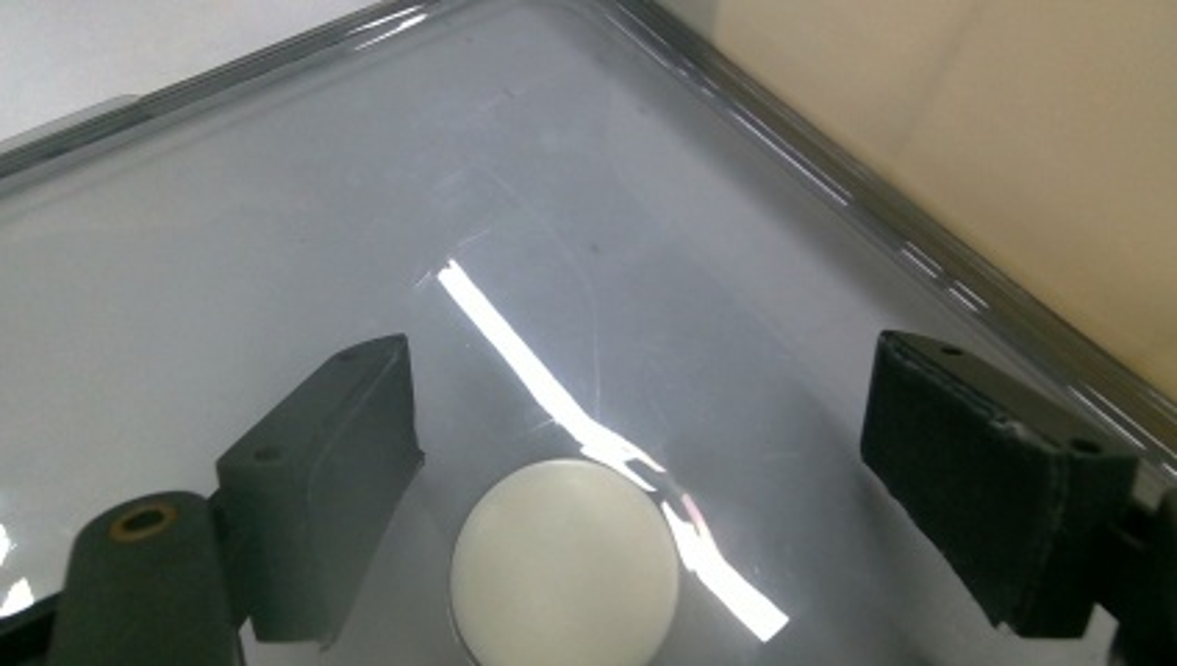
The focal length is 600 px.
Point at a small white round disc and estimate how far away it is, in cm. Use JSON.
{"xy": [564, 561], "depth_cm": 9.5}
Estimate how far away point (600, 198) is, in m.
0.14
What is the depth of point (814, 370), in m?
0.12
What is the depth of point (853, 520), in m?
0.10
